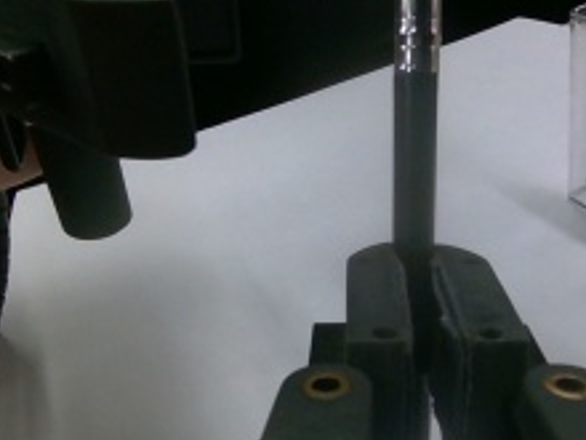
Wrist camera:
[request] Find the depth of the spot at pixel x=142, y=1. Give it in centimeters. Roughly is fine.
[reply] 8cm.
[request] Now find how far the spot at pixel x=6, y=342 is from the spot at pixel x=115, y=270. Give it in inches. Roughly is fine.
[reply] 3in.
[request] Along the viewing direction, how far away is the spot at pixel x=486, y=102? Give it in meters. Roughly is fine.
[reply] 0.42m.
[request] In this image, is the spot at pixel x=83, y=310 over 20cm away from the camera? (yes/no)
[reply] Yes.
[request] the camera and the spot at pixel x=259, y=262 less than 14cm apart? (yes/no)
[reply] No.
